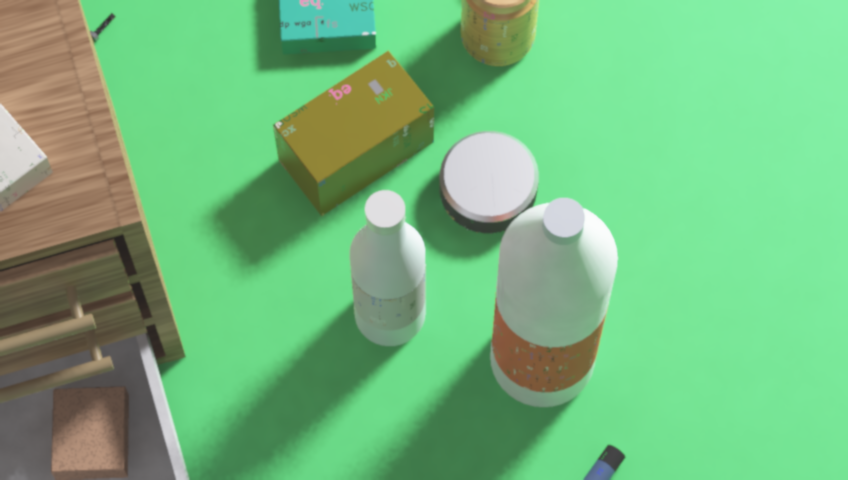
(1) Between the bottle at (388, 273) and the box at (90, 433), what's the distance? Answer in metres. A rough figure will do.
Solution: 0.3 m
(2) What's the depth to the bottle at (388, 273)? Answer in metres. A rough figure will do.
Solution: 1.7 m
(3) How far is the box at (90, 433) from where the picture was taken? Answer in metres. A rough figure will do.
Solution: 1.8 m
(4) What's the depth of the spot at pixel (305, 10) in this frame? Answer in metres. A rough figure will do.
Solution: 1.9 m
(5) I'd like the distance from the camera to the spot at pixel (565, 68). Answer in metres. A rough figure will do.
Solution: 1.9 m
